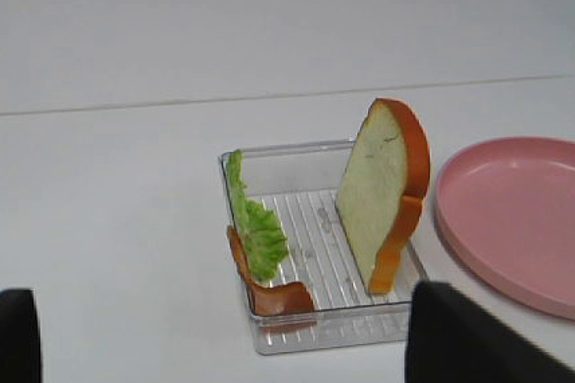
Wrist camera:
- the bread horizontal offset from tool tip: right: 12.9 cm
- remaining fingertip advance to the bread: 35.6 cm
